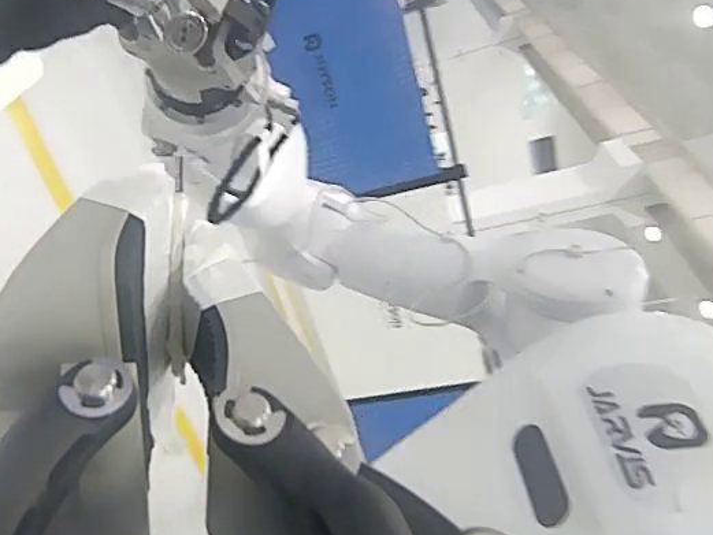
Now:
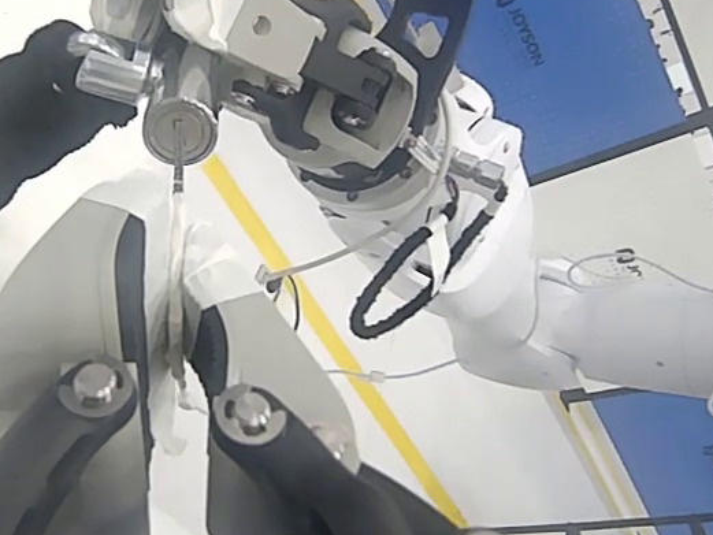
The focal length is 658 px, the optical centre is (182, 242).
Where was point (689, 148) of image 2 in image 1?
[441, 203]
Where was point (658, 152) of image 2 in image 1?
[417, 198]
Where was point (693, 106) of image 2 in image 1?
[447, 164]
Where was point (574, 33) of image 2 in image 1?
[365, 84]
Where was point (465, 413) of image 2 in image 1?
hidden
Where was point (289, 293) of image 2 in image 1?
hidden
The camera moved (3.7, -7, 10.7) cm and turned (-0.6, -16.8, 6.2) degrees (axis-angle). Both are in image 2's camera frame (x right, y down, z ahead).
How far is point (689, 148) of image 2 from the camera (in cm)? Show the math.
In image 1: (441, 203)
Lens distortion: too large to triangulate
Depth ~ 285.0 cm
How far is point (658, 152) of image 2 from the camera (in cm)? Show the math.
In image 1: (417, 198)
Lens distortion: too large to triangulate
Depth ~ 290.6 cm
